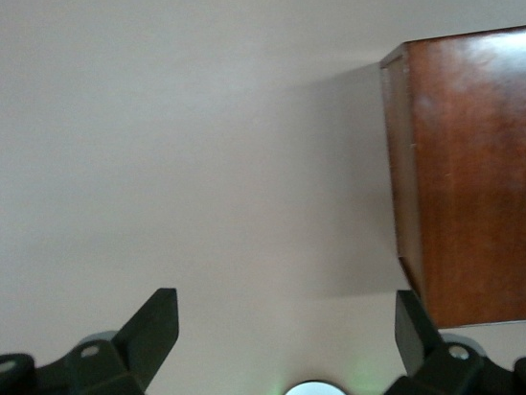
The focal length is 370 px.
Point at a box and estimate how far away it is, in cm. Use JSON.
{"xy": [508, 175], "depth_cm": 41.7}
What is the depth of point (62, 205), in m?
0.686
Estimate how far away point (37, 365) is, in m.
0.751
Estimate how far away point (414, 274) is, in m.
0.508
